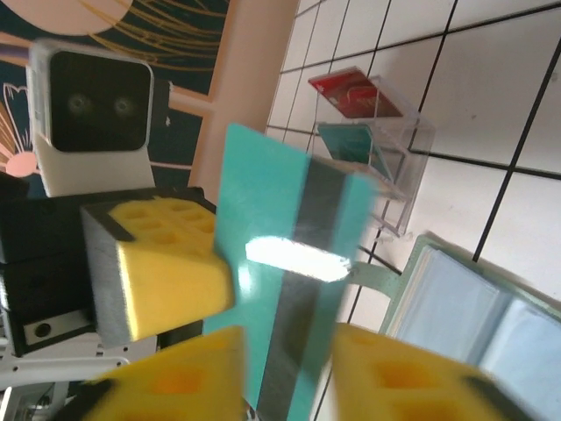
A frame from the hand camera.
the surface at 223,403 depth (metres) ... 0.064
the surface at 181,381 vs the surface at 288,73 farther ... surface at 288,73
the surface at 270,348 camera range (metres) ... 0.100
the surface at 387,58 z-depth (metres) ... 0.354
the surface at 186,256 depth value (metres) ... 0.111
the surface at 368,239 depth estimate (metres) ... 0.333
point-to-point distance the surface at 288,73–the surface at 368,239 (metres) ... 0.395
